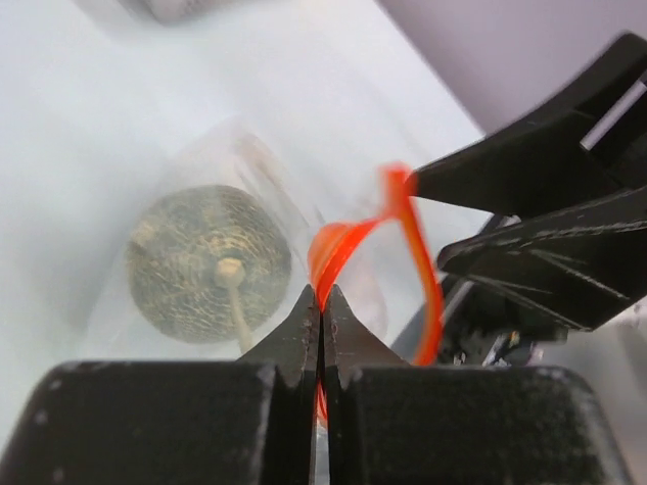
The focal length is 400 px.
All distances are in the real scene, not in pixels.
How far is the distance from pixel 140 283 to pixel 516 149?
331 millimetres

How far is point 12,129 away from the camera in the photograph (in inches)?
14.39

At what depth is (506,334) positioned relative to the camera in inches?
21.25

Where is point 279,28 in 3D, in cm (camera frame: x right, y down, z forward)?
(-5.9, -28.8, 53.5)

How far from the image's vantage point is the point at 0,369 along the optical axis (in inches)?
12.32

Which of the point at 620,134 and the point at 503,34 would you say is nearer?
the point at 620,134

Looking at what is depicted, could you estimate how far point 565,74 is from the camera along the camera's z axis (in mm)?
577

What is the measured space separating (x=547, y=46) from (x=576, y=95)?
18.82 inches

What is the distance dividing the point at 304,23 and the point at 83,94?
0.308 m

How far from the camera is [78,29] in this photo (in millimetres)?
419

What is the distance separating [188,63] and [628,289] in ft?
1.538

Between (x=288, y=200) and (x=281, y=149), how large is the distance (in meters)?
0.066

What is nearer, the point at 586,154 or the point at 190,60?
the point at 586,154

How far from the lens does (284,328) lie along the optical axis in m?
0.100

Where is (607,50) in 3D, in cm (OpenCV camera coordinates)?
(14.0, -9.5, 19.5)

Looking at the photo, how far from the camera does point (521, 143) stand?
0.197 m

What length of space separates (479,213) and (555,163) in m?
0.410

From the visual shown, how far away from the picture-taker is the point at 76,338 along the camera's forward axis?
339 mm

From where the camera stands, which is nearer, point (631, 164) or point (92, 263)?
point (631, 164)

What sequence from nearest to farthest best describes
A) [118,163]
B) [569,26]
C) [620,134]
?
[620,134], [118,163], [569,26]

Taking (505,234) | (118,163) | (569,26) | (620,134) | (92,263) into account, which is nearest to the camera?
(505,234)

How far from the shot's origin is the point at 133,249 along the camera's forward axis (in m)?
0.376

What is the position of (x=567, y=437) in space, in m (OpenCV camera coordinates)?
(0.019, 0.015, 0.030)
